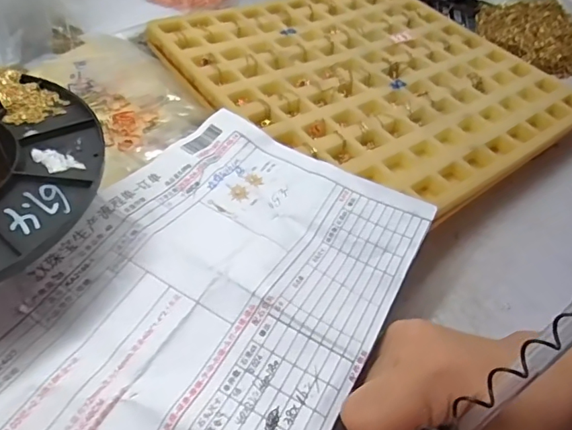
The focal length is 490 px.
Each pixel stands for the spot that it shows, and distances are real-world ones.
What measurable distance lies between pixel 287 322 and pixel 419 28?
1.108 ft

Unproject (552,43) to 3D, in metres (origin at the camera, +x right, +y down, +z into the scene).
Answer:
(0.258, -0.166, 0.456)

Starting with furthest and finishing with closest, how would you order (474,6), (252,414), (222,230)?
(474,6)
(222,230)
(252,414)

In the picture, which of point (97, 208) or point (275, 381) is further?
point (97, 208)

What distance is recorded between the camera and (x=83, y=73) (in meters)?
0.36

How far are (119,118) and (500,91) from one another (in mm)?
296

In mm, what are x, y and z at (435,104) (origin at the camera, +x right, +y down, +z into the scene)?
(111, -82, 357)

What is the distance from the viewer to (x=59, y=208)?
19.6 centimetres

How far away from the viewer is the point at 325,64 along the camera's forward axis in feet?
1.24

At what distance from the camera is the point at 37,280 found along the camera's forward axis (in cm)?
21.8

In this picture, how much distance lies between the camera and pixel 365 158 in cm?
31.1

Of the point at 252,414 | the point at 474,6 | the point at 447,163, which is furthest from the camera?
the point at 474,6

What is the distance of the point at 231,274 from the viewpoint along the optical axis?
0.750 feet

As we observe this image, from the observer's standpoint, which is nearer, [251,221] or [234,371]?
[234,371]

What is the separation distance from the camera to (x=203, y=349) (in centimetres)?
21.0

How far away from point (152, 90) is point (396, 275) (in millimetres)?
221

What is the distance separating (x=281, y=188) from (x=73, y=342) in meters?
0.13

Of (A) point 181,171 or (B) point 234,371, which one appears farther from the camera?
(A) point 181,171

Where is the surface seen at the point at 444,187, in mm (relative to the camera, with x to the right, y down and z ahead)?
(98, -17, 302)

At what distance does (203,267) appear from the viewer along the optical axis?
0.23 metres

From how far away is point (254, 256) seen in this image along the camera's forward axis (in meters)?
0.24

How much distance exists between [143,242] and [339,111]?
0.17m

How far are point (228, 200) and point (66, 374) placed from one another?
11.1cm
